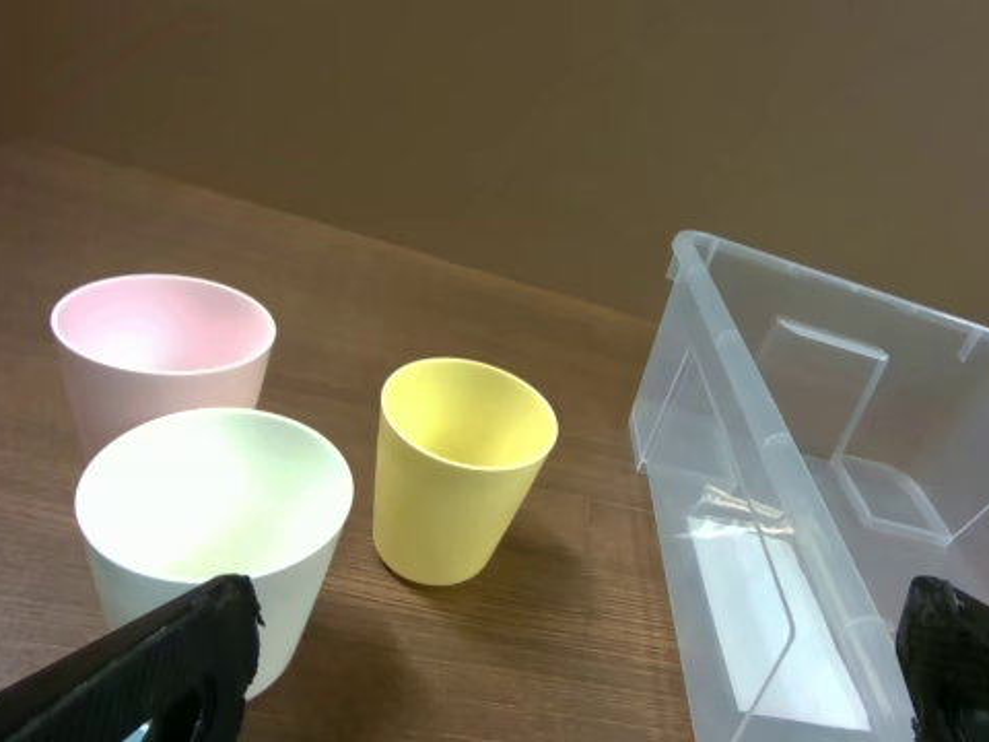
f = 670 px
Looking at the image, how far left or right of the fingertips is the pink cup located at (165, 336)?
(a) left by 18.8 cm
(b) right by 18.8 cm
a

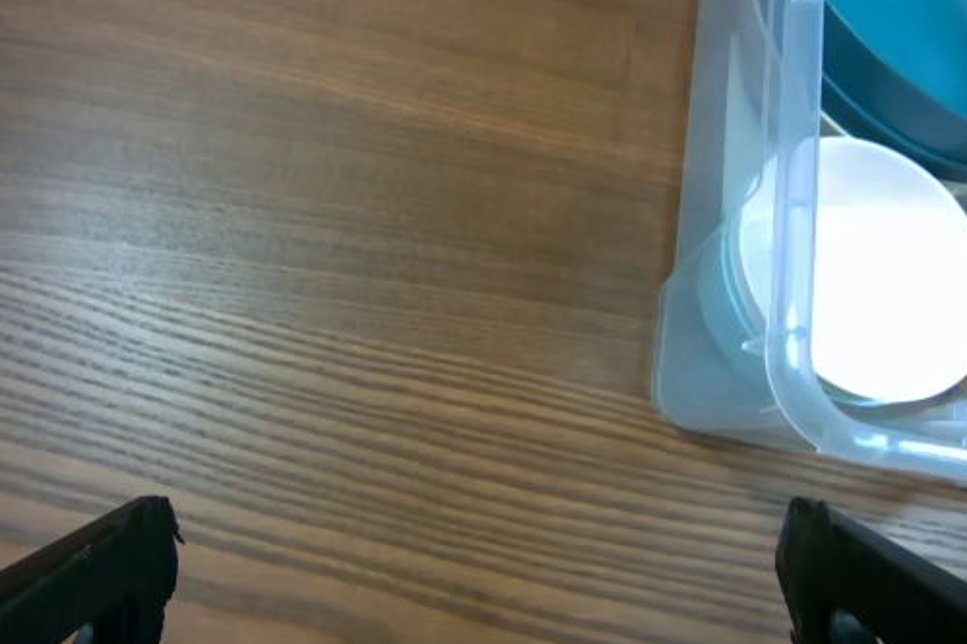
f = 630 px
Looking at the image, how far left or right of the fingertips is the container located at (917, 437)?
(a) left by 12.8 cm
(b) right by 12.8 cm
b

